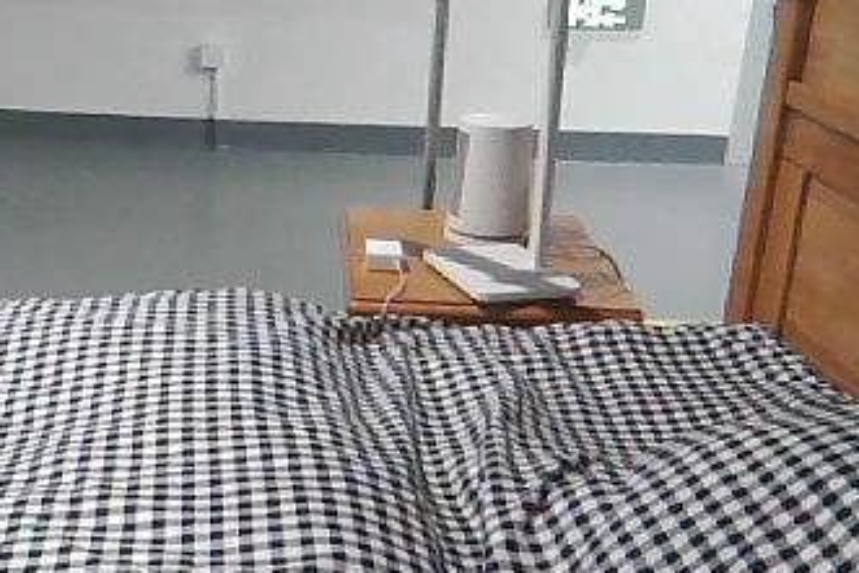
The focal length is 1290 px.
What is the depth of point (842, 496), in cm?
80.8
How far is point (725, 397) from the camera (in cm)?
133.0
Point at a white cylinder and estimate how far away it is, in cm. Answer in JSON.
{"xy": [496, 146], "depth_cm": 192.6}
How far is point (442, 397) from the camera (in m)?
1.290
